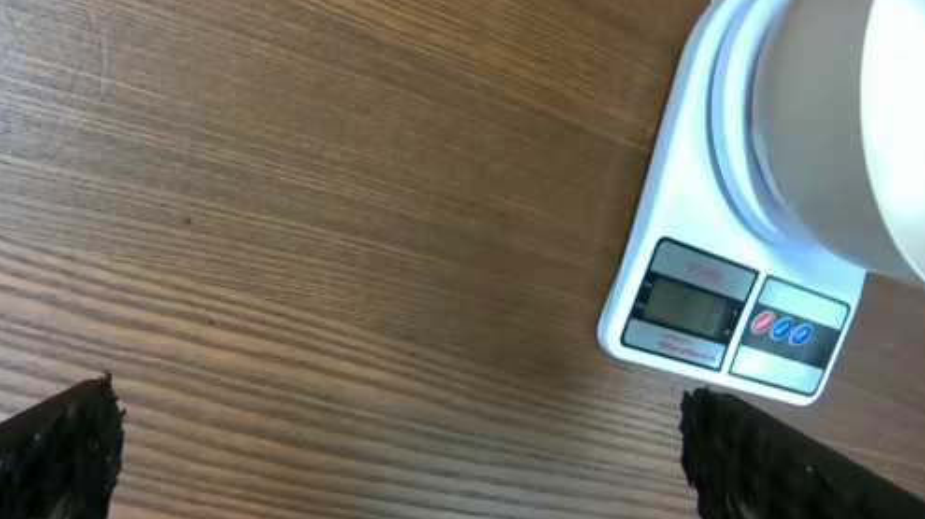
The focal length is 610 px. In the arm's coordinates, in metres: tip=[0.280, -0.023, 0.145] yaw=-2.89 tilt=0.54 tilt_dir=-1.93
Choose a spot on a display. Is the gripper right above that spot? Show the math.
Display: at (683, 307)
Where the gripper would land: (286, 279)
Gap right in the image ≈ 0.187 m
Gap up in the image ≈ -0.019 m
Image right, in the arm's axes = (cos(yaw), sin(yaw)) = (cos(-2.89), sin(-2.89)) = (-0.969, -0.249)
Image up, in the arm's axes = (-sin(yaw), cos(yaw)) = (0.249, -0.969)
Move = gap right * image right + gap up * image up = 0.187 * (-0.969, -0.249) + (-0.019) * (0.249, -0.969) = (-0.186, -0.028) m
New position = tip + move = (0.280, -0.023) + (-0.186, -0.028) = (0.094, -0.051) m
Distance to move = sqrt((-0.186)^2 + (-0.028)^2) = 0.188 m
Lined up (within 0.02 m)? 0.188 >= 0.02, so no
